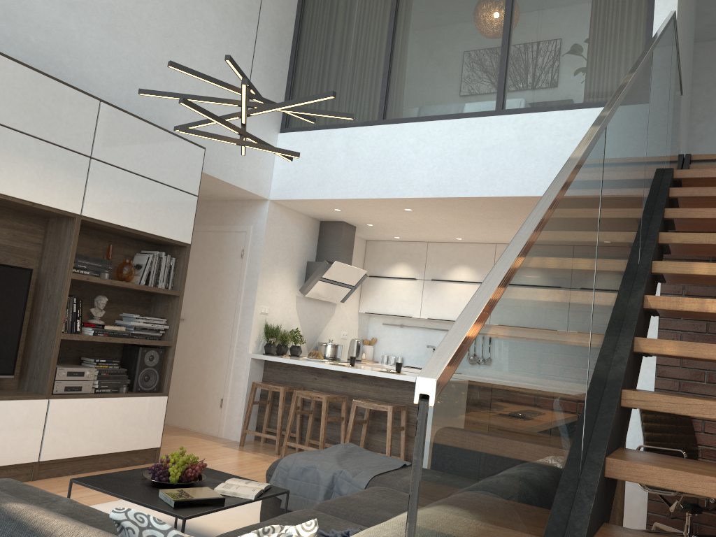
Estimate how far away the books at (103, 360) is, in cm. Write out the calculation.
Endpoints: (81, 359), (120, 362)
True span ≈ 28.1 cm
Span in pixels = √((120 - 81)² + (362 - 359)²) = 39 px
Focal length ≈ 620 px
Depth = focal length · true span / span in pixels = 620 · 28.1 / 39 = 446.7 cm
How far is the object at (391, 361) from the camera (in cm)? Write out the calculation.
Endpoints: (381, 359), (403, 361)
True span ≈ 28.0 cm
Span in pixels = √((403 - 381)² + (361 - 359)²) = 22 px
Depth = focal length · true span / span in pixels = 620 · 28.0 / 22 = 789.1 cm
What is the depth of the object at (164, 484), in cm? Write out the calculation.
Endpoints: (141, 474), (205, 479)
True span ≈ 30.1 cm
Span in pixels = √((205 - 141)² + (479 - 474)²) = 64 px
Depth = focal length · true span / span in pixels = 620 · 30.1 / 64 = 291.6 cm
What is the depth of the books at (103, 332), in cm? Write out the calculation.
Endpoints: (82, 330), (130, 335)
True span ≈ 34.8 cm
Span in pixels = √((130 - 82)² + (335 - 330)²) = 48 px
Depth = focal length · true span / span in pixels = 620 · 34.8 / 48 = 449.5 cm
